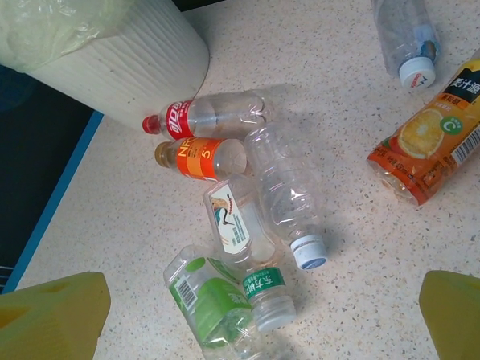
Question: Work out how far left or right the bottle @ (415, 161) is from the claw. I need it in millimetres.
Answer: 126 mm to the right

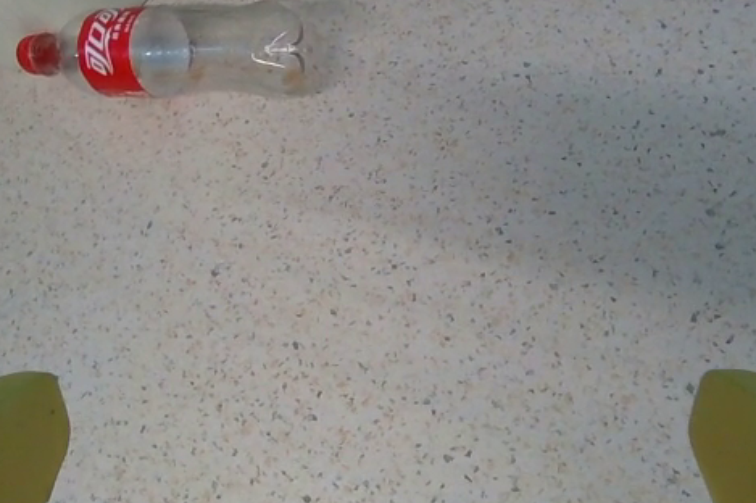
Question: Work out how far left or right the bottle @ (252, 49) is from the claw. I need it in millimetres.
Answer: 71 mm to the left

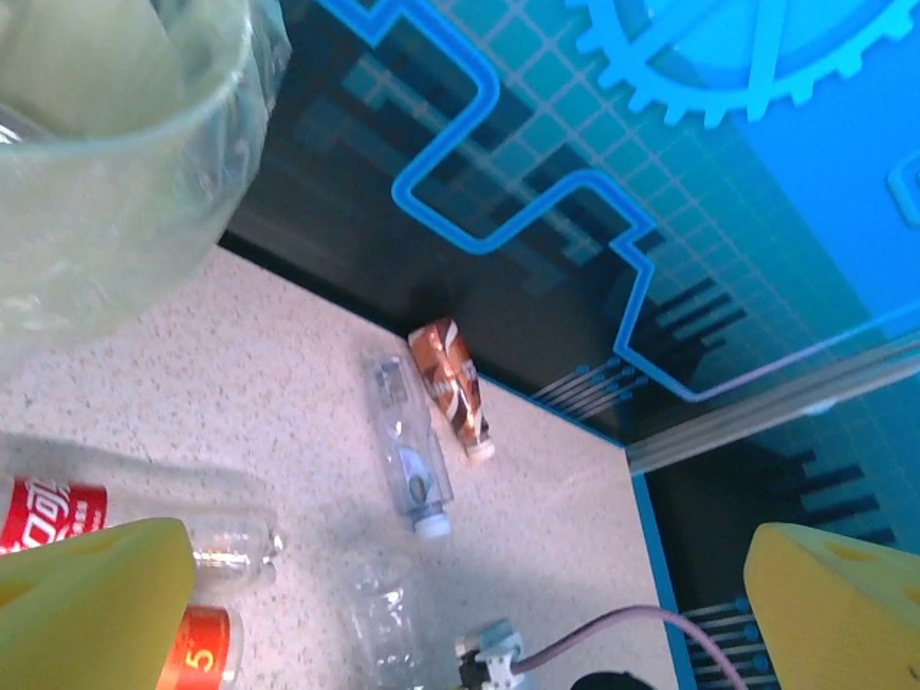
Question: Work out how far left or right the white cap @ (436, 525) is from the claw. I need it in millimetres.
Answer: 29 mm to the left

